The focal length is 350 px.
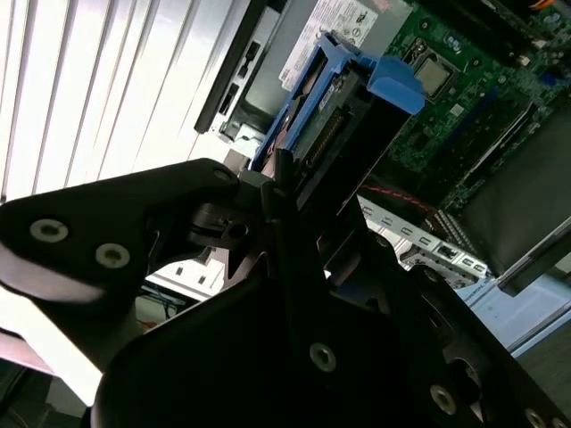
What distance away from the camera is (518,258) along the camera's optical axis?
1.182ft

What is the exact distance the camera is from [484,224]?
43.9 cm

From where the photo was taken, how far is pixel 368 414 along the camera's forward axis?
6.5 centimetres

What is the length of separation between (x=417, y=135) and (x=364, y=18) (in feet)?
0.719

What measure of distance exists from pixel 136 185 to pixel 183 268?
0.522 m

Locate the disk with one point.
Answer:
(325, 111)

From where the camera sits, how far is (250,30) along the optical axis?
0.806ft

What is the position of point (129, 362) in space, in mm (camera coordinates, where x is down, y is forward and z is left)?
(25, 58, 25)

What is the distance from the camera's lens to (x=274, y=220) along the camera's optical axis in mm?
102

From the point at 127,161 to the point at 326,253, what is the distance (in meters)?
0.431

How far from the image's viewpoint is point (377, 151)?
0.415 ft

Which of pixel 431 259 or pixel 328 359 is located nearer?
pixel 328 359

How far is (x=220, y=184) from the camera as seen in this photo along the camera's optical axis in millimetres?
108

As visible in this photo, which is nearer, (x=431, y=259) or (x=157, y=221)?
(x=157, y=221)

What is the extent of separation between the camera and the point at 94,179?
1.647 feet

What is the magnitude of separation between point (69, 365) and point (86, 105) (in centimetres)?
46.6

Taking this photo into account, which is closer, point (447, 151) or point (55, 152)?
point (447, 151)

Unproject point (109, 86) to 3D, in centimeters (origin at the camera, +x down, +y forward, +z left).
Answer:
(-15.5, 43.4, 21.7)
